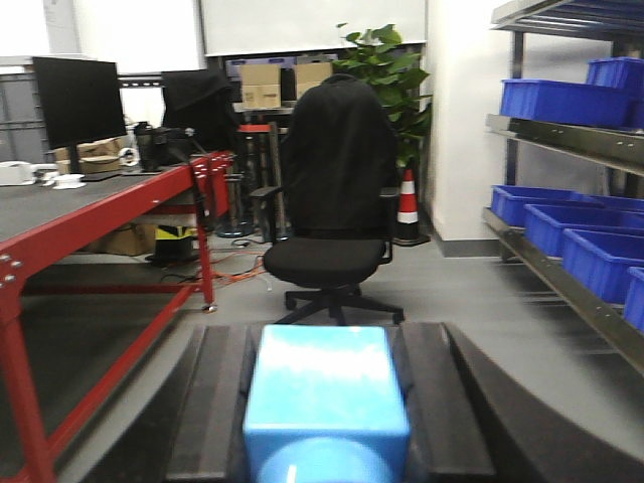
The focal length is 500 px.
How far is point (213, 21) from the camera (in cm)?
350.6
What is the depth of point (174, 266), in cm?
307.6
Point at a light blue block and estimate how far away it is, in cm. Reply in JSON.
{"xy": [325, 420], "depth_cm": 8.0}
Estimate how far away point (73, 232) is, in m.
1.433
